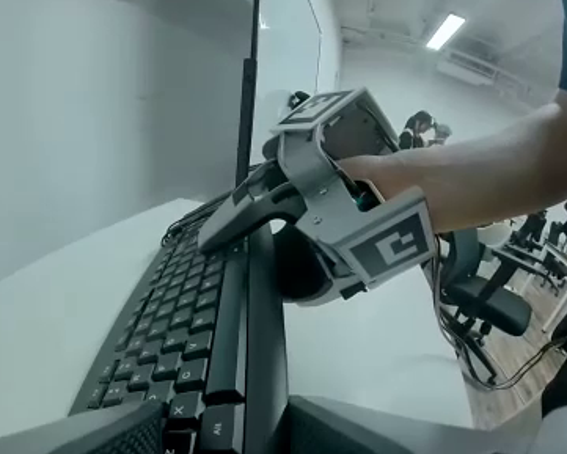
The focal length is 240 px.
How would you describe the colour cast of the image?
The image has a muted, cool greenish-grey cast.
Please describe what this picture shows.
The picture shows a black keyboard on a white desk, with a person's arm extending into a grey gripper device bearing black-and-white markers above the keys, and office chairs and people in the background.
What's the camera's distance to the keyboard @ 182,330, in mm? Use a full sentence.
The estimated depth of the keyboard @ 182,330 from the camera is 108 mm.
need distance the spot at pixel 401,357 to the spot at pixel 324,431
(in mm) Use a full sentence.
Measured in 3D, the distance from the spot at pixel 401,357 to the spot at pixel 324,431 is 232 mm.
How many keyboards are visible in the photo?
There is one keyboard visible.
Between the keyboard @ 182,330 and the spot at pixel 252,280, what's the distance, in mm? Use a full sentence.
The actual distance between the keyboard @ 182,330 and the spot at pixel 252,280 is close to 48 mm.
